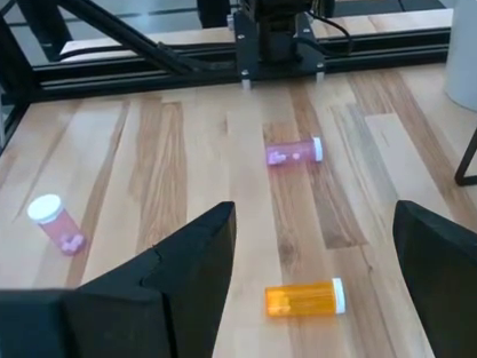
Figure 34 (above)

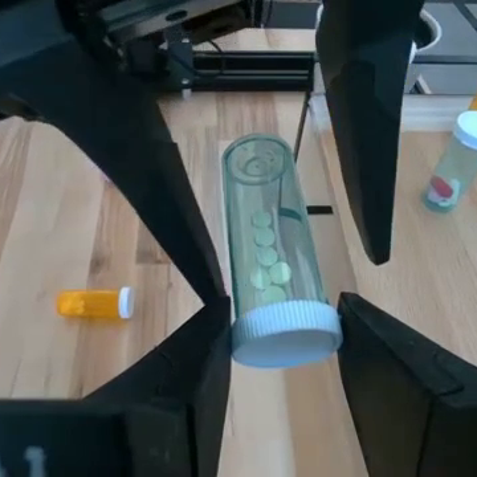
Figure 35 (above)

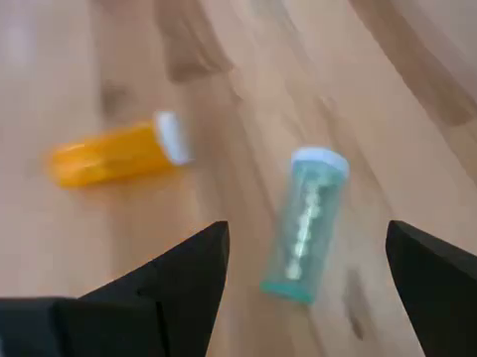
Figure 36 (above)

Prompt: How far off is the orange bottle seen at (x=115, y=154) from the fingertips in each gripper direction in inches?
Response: left 4, up 1, forward 2

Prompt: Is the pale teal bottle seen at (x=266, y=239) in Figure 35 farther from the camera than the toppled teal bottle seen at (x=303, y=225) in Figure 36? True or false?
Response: false

